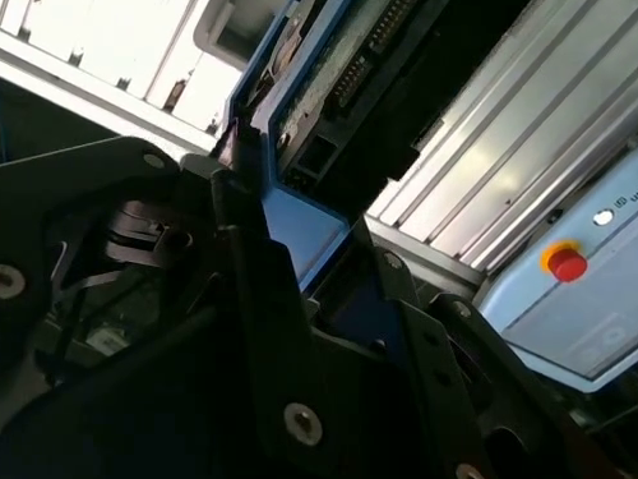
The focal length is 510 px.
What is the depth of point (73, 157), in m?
0.100
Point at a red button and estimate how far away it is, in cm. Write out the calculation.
Location: (567, 263)
Opposite edges: (555, 252), (579, 276)
Apparent size = √((579 − 555)² + (276 − 252)²) = 34 px
Actual size ≈ 3.0 cm
Distance = focal length × actual size / apparent size = 510 × 3.0 / 34 = 45.0 cm
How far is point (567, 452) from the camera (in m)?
0.090
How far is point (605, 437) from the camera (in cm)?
188.4
